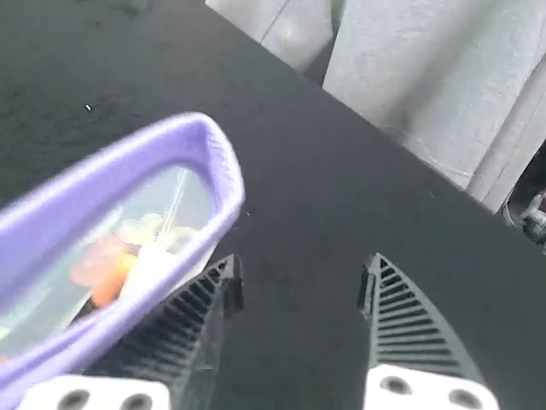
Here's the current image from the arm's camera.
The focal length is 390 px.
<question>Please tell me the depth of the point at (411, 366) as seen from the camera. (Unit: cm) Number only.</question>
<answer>8.4</answer>
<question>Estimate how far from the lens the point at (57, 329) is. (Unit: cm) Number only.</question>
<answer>27.2</answer>
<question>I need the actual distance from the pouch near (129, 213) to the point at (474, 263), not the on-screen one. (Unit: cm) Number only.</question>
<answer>33.6</answer>
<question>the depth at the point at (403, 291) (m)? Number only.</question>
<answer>0.109</answer>
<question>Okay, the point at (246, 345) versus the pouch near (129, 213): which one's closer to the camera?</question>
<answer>point at (246, 345)</answer>
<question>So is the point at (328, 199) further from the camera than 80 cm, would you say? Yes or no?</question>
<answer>no</answer>
